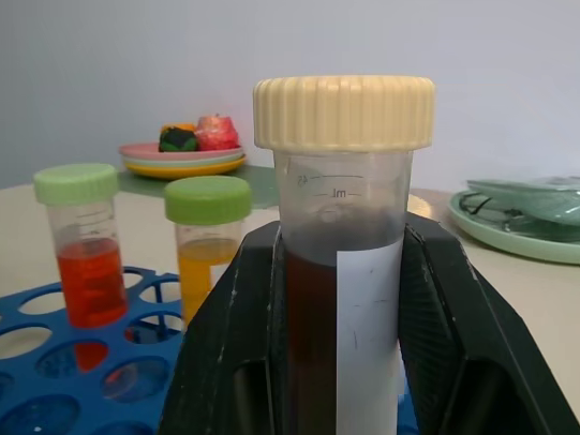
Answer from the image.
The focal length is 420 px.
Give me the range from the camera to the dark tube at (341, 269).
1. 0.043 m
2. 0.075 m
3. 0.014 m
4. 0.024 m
2.
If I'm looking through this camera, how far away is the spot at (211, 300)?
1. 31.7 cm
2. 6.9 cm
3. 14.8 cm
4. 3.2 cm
2.
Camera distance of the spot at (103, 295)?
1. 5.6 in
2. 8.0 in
2.
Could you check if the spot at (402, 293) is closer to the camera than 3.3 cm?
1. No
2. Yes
1.
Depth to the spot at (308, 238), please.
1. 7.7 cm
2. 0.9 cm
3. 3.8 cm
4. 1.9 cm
1.
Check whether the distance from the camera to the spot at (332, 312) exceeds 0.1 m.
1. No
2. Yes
1.
